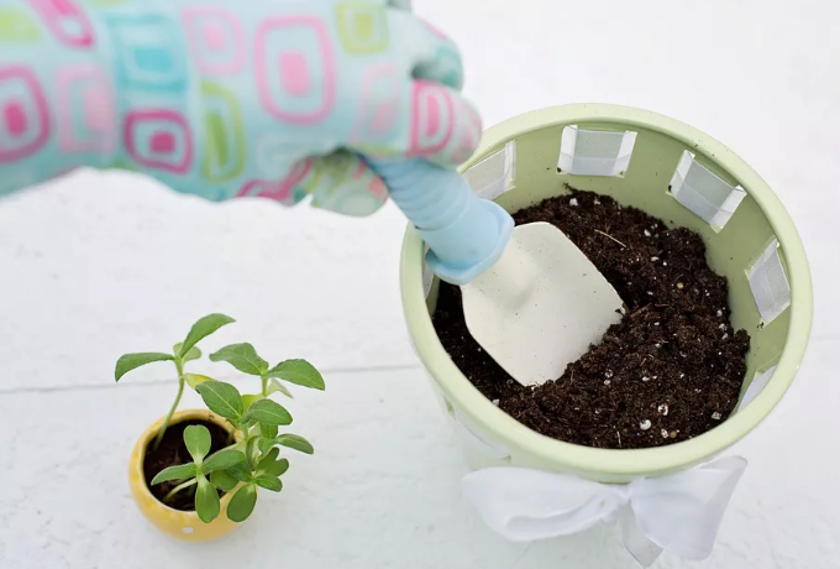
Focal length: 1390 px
the small yellow pot at (x=163, y=511) width, estimated: 6.5 cm
the green flower pot at (x=667, y=204) width, estimated: 19.9 cm
the white plastic scoop width, estimated: 6.5 cm
